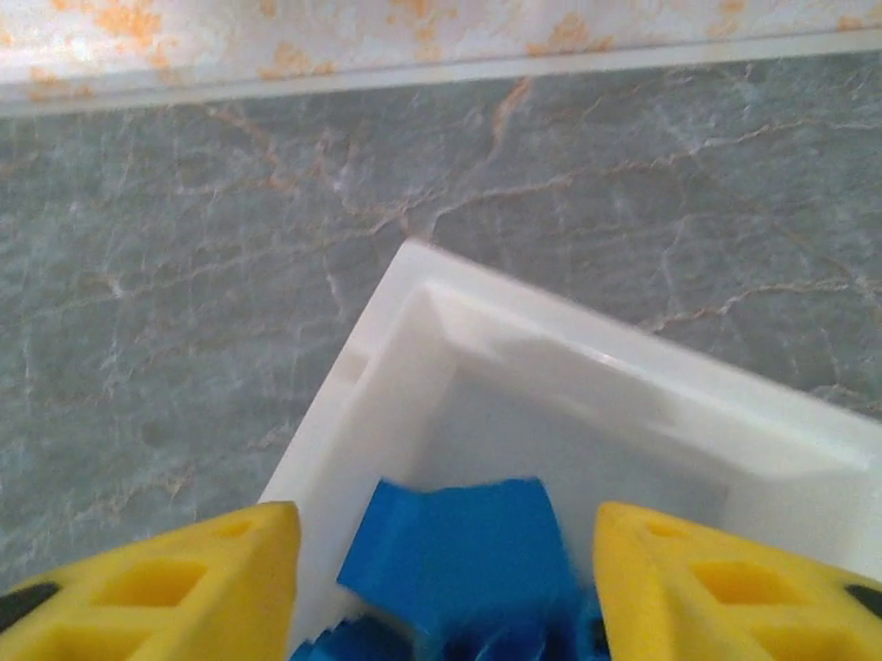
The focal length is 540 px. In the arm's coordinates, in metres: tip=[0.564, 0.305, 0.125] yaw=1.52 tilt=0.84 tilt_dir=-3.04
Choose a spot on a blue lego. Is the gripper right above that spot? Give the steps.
Blue lego: pixel (462, 544)
Going straight down, the gripper lands at: (486, 530)
Gap right in the image: about -0.007 m
Gap up in the image: about -0.003 m
Image right, in the arm's axes = (cos(yaw), sin(yaw)) = (cos(1.52), sin(1.52)) = (0.051, 0.999)
Image up, in the arm's axes = (-sin(yaw), cos(yaw)) = (-0.999, 0.051)
Move = gap right * image right + gap up * image up = -0.007 * (0.051, 0.999) + (-0.003) * (-0.999, 0.051) = (0.003, -0.007) m
Goal = tip + move = (0.564, 0.305) + (0.003, -0.007) = (0.567, 0.298) m
Distance to move = sqrt(0.003^2 + (-0.007)^2) = 0.008 m
Lined up (within 0.02 m)? 0.008 < 0.02, so yes
